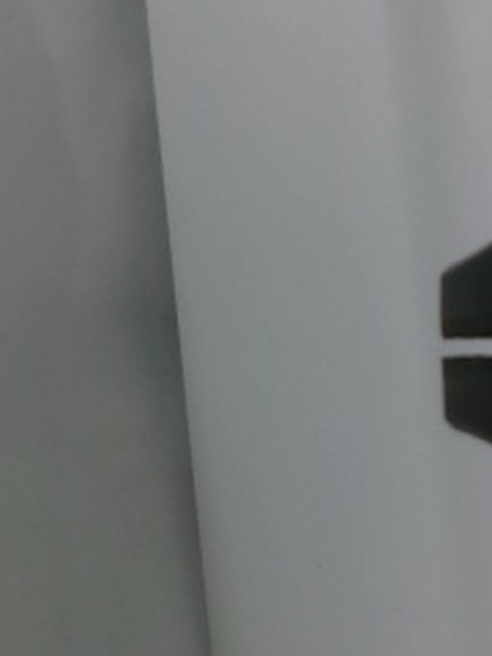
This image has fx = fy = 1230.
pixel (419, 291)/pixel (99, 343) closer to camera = Pixel (419, 291).
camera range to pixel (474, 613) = 0.416 m.
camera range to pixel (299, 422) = 0.500 m.
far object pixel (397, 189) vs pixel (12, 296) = Pixel (12, 296).
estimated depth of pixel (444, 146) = 0.406 m.
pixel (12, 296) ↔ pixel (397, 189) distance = 0.215 m.
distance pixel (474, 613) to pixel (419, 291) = 0.111 m.
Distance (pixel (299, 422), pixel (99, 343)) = 0.132 m.
